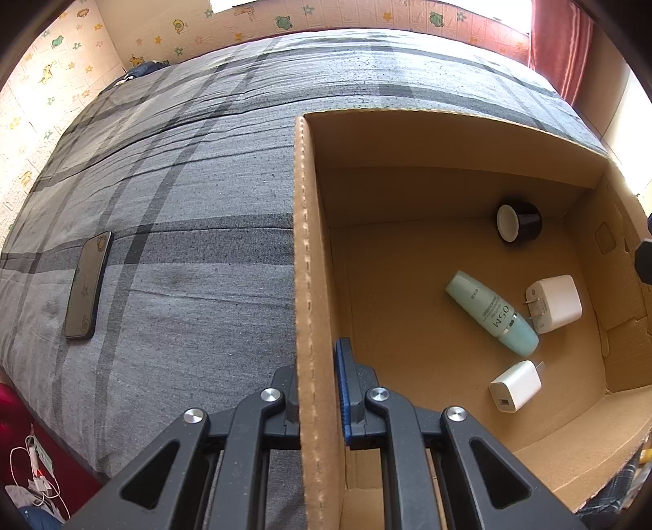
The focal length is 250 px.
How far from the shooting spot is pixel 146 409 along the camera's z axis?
0.515 feet

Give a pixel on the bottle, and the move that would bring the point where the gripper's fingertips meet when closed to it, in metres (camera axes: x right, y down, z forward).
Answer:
[491,312], offset (0.118, -0.014, 0.015)

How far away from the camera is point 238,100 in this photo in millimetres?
361

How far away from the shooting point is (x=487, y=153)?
127mm

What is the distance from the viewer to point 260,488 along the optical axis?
44 mm

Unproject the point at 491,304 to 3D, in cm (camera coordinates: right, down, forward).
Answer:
(11.9, 1.6, 14.6)

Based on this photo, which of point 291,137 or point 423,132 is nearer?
point 423,132

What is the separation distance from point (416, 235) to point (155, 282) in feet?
0.811

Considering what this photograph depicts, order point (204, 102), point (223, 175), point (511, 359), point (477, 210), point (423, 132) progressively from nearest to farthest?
1. point (423, 132)
2. point (511, 359)
3. point (477, 210)
4. point (223, 175)
5. point (204, 102)

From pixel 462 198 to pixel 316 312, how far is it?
175 mm

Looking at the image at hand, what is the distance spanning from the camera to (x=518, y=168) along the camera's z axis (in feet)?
0.431

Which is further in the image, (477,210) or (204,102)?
(204,102)

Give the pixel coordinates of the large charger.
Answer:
(556, 303)

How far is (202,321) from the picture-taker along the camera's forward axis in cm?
18.9

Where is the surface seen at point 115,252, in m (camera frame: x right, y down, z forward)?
(-0.260, -0.036, 0.235)

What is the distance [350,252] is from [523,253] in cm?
16.9

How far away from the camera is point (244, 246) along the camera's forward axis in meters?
0.215

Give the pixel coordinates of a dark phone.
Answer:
[88, 285]

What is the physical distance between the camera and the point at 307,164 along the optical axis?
0.102m
